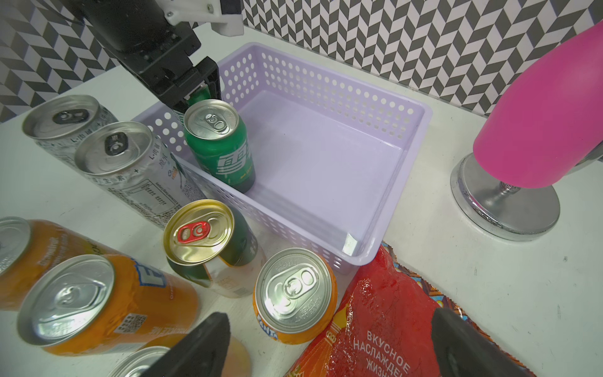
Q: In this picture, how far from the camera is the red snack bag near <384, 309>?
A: approximately 209 millimeters
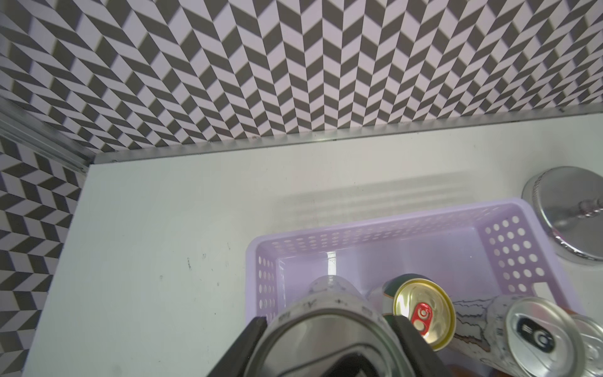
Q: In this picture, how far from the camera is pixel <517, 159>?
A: approximately 374 millimeters
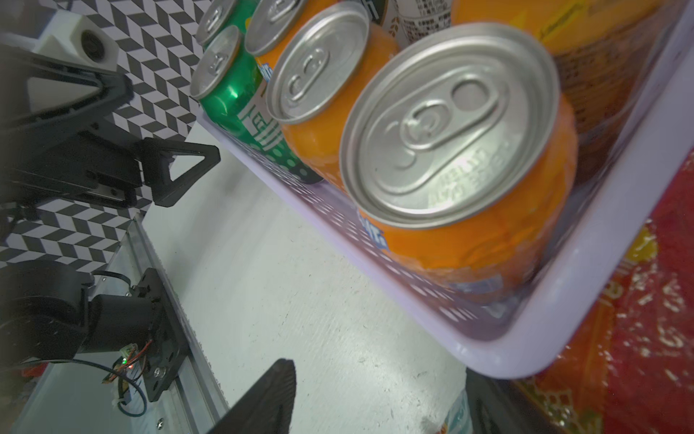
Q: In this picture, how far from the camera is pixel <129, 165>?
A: approximately 244 millimeters
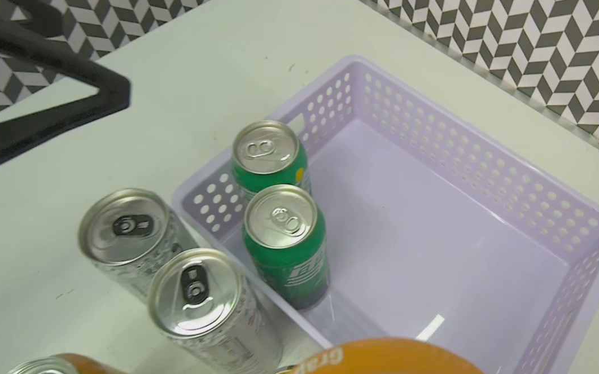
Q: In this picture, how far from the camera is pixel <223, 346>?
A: approximately 245 millimeters
